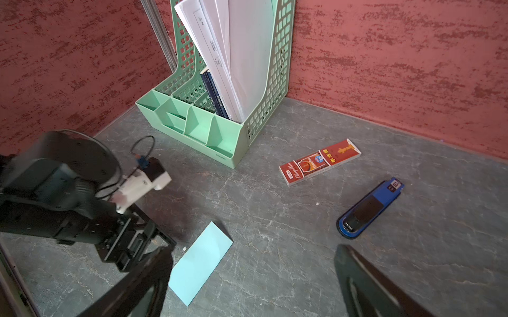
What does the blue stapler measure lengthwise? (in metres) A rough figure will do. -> 0.16 m.
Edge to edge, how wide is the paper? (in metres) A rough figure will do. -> 0.06 m.
